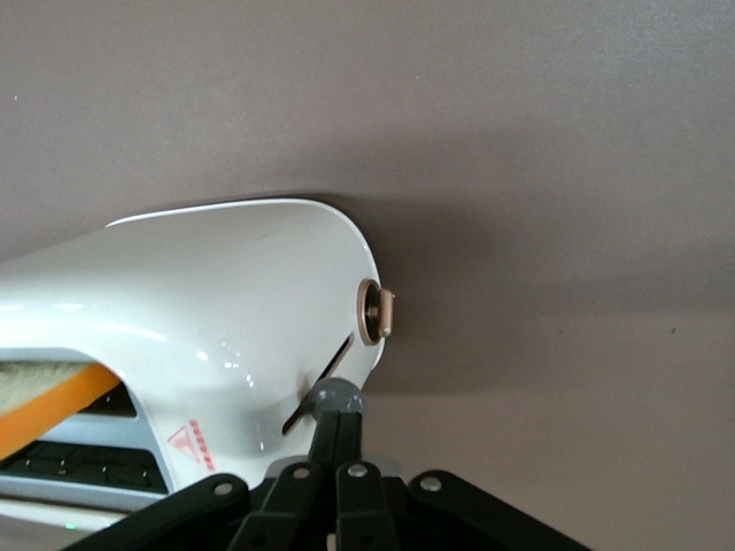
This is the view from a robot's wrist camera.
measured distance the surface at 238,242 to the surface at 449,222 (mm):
129
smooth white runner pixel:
not in frame
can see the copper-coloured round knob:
1
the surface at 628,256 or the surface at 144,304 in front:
surface at 144,304
